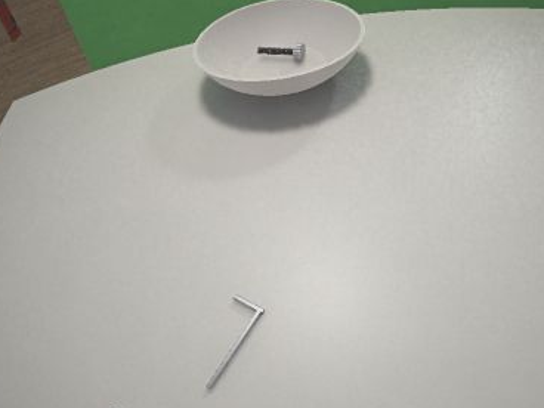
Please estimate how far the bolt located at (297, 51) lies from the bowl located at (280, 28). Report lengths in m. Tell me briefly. Close to 0.047 m.
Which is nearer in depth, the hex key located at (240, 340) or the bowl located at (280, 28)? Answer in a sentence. The hex key is closer to the camera.
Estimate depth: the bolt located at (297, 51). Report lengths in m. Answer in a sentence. That's 0.296 m.
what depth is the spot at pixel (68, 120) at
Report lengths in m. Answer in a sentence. I'd say 0.328 m.
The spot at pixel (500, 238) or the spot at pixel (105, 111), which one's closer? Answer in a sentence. The spot at pixel (500, 238) is in front.
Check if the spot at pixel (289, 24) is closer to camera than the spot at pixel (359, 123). No.
